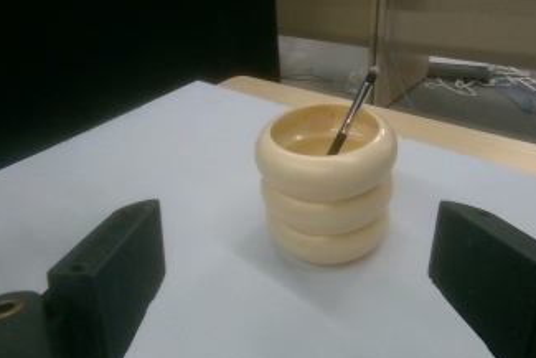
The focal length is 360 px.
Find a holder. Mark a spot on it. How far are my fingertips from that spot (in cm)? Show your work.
Where the fingertips would meet: at (291, 222), depth: about 11.2 cm
Holder: at (327, 190), depth: about 23.1 cm
Ahead = object depth - fingertip depth = 23.1 - 11.2 = 11.9 cm
Right of the fingertips: about 3.3 cm
Down from the fingertips: about -1.2 cm
Distance = sqrt(ahead^2 + right^2 + down^2) = sqrt(11.9^2 + 3.3^2 + (-1.2)^2) = 12.4 cm
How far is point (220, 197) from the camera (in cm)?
37.0
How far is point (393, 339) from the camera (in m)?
0.232
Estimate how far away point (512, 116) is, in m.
1.671
